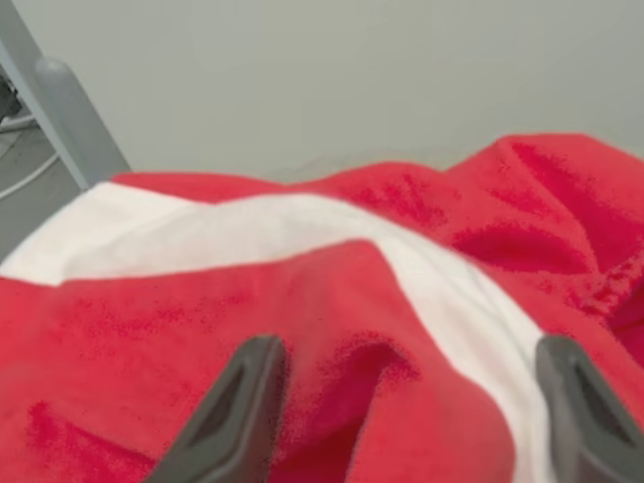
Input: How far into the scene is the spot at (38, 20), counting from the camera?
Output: 789 millimetres
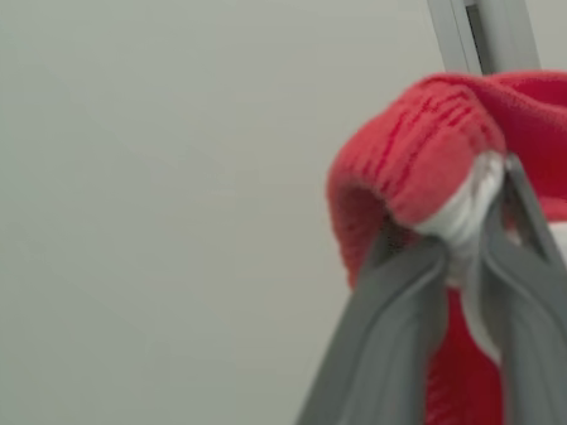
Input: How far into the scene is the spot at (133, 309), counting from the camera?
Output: 506 millimetres
